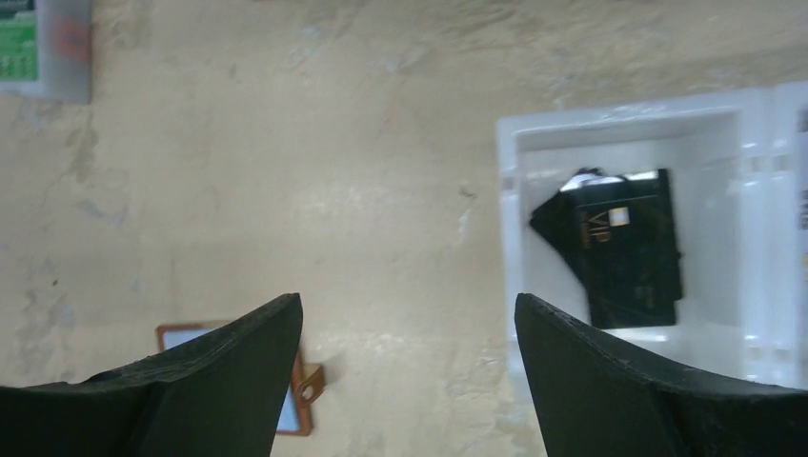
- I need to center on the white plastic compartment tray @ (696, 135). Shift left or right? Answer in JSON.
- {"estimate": "right"}
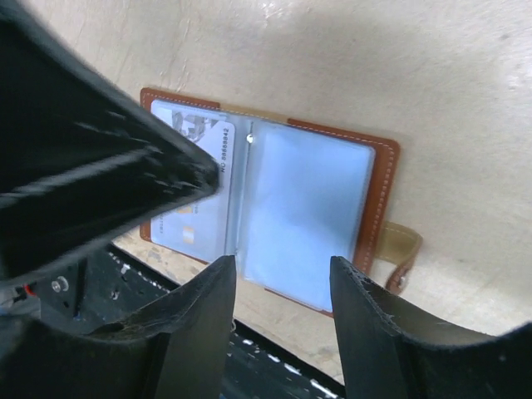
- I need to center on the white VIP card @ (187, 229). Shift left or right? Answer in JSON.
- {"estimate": "left"}
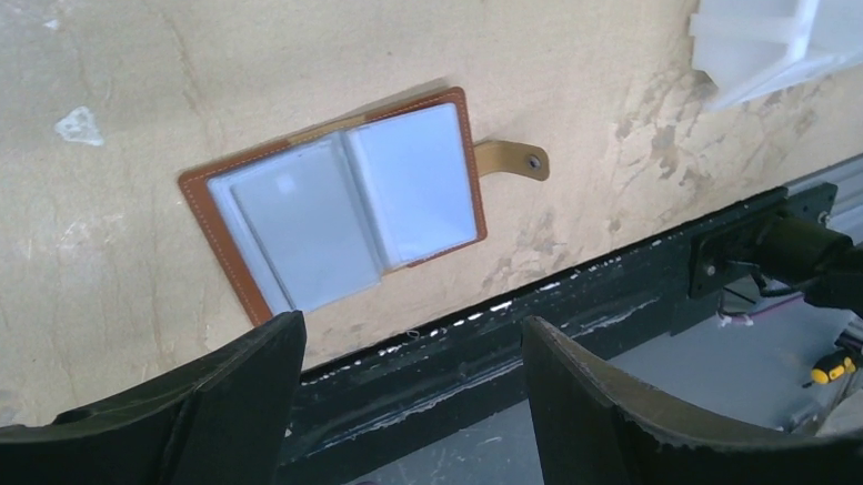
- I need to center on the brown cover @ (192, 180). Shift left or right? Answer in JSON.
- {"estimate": "left"}
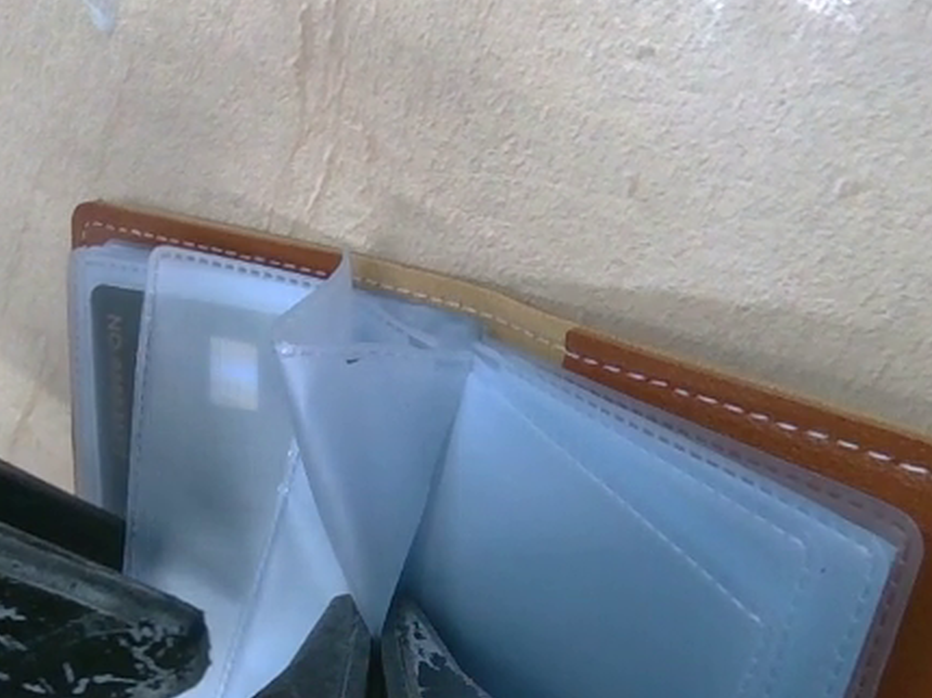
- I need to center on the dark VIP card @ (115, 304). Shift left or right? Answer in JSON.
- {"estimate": "left"}
